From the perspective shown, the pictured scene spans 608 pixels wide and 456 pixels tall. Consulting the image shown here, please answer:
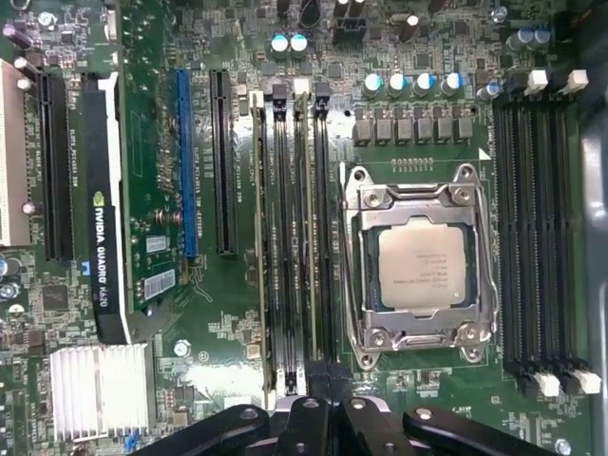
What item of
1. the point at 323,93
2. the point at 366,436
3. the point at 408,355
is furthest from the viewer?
the point at 408,355

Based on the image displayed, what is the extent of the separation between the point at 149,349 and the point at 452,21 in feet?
0.745

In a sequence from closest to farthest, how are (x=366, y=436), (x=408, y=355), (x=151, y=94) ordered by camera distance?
(x=366, y=436) < (x=151, y=94) < (x=408, y=355)

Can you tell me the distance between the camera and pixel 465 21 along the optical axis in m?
0.194

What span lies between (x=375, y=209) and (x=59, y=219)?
0.154 metres

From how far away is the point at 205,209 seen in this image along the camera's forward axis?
0.188m

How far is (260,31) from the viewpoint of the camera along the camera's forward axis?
0.189 m

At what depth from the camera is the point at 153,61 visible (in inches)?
5.64

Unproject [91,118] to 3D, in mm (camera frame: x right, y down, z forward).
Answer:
(-67, -37, 118)

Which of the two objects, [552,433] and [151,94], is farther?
[552,433]

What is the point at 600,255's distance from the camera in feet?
0.623

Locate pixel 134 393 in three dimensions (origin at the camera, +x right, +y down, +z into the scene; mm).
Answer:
(-80, 76, 178)

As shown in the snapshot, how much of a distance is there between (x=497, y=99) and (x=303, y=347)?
160 mm

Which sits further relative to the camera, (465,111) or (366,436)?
(465,111)

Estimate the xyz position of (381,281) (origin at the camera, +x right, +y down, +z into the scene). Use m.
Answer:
(0.039, 0.024, 0.186)

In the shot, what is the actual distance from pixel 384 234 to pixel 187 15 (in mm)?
148

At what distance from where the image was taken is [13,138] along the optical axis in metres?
0.176

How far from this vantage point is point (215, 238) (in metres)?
0.189

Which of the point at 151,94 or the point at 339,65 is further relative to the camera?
the point at 339,65

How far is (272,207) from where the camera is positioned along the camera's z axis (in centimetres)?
18.8

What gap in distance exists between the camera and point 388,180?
0.630 feet

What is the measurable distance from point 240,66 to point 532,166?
16.0cm
